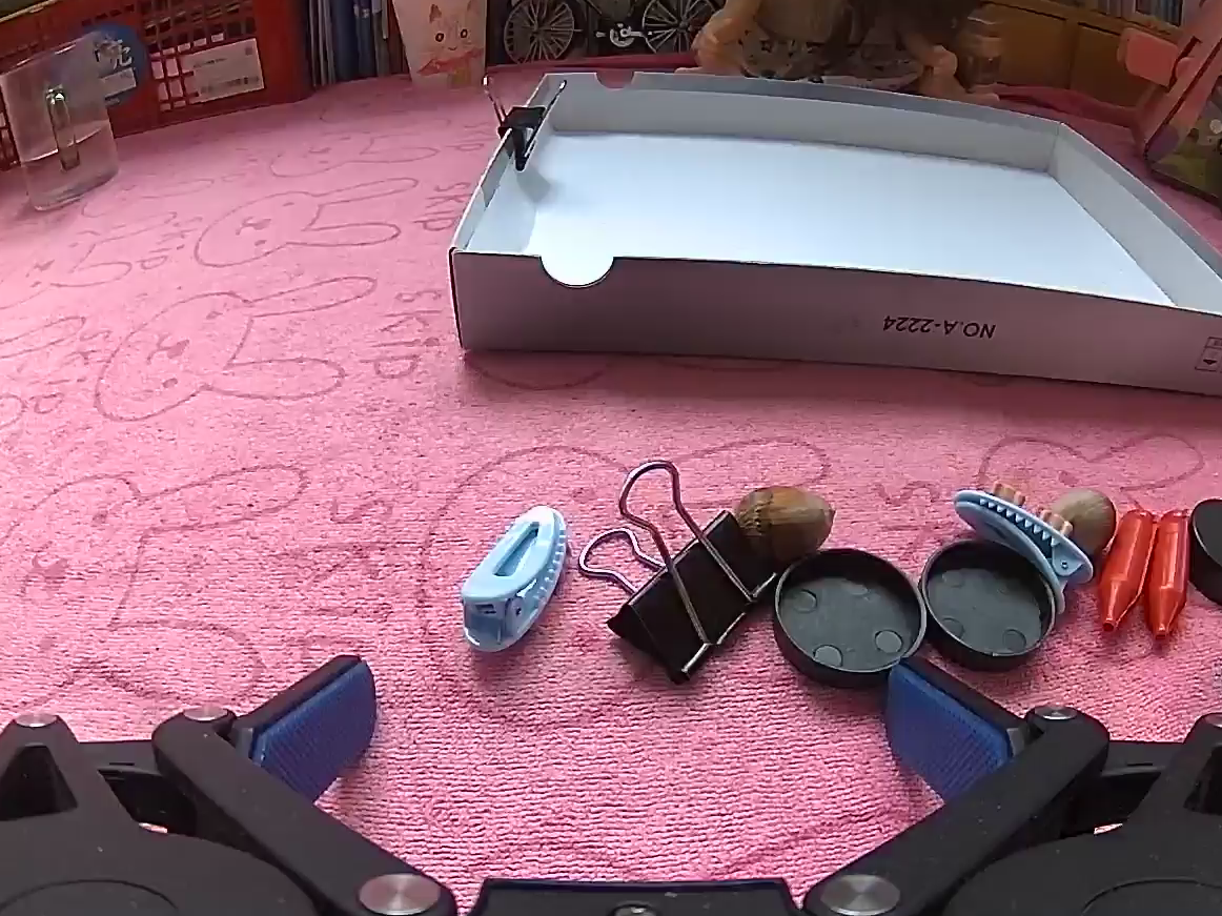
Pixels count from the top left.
Question: The blue hair clip at (511, 575): which way does the black cap at (848, 615) have to move to get there, right or left?
[A] left [B] right
Answer: A

Question: To move the big black binder clip at (693, 589) onto the spot where the blue hair clip at (511, 575) is, which way and how far in camera left/right, up/down and forward/back?
[A] right: 0.039 m, then up: 0.002 m, then forward: 0.005 m [B] left: 0.039 m, then up: 0.002 m, then forward: 0.005 m
Answer: B

